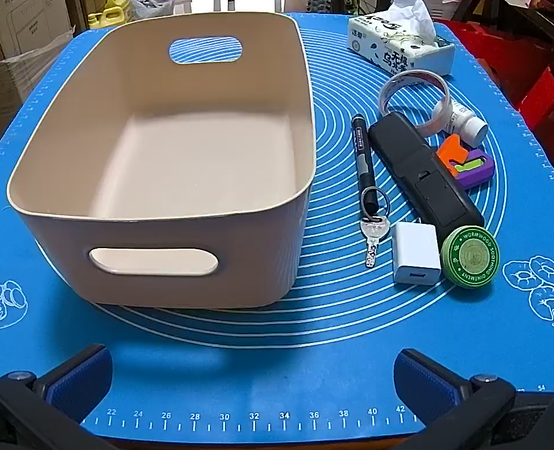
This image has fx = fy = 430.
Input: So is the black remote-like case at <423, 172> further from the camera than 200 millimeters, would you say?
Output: yes
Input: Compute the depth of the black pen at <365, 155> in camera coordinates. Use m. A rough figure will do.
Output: 0.41 meters
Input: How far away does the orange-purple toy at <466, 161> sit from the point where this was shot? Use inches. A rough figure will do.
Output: 16 inches
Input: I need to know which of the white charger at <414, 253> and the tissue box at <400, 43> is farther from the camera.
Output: the tissue box
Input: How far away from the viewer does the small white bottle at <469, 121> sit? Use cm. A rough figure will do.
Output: 43 centimeters
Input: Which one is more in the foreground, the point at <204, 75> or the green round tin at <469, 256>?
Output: the green round tin at <469, 256>
